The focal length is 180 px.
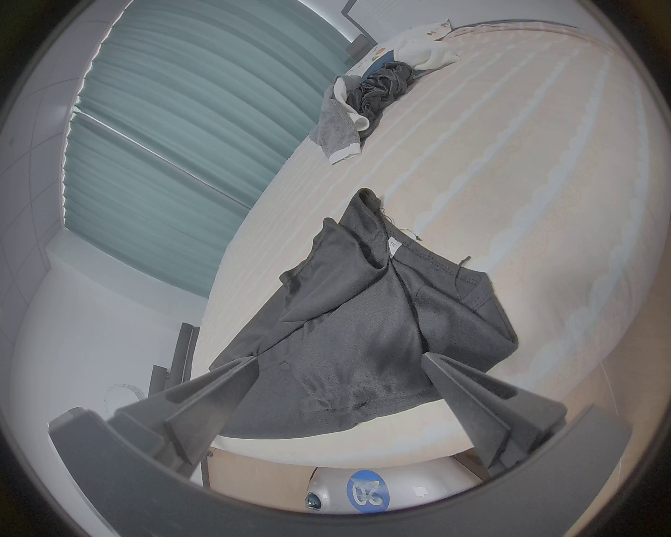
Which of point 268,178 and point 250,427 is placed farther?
point 268,178

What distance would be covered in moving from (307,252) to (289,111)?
1523mm

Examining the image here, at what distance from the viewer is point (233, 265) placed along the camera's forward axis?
827 millimetres

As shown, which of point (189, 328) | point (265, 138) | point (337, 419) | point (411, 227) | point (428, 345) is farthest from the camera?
point (189, 328)

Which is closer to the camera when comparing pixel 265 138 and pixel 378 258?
pixel 378 258

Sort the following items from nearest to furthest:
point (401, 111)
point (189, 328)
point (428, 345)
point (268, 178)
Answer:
point (428, 345)
point (401, 111)
point (268, 178)
point (189, 328)

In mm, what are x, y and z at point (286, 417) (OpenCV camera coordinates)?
(-58, 175, 173)

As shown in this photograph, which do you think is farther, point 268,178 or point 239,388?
point 268,178

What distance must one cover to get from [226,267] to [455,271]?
3.827 ft

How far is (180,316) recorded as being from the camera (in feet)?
6.23

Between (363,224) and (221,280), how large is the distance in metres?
1.02

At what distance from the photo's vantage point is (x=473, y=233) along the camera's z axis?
12.4 cm

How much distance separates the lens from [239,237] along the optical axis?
3.676ft

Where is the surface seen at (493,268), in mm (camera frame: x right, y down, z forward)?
(113, 0, 104)

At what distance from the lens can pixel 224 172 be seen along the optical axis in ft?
4.43

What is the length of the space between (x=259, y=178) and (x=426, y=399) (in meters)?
1.82

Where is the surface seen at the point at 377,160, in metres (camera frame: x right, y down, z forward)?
(0.071, -0.183, 0.275)

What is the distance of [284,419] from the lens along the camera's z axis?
0.17 m

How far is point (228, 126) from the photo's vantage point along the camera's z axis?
109.5cm

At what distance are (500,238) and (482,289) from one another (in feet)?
0.15

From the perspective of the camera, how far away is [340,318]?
176mm

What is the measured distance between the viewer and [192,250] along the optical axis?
70.22 inches

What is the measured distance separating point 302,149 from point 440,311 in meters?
1.04
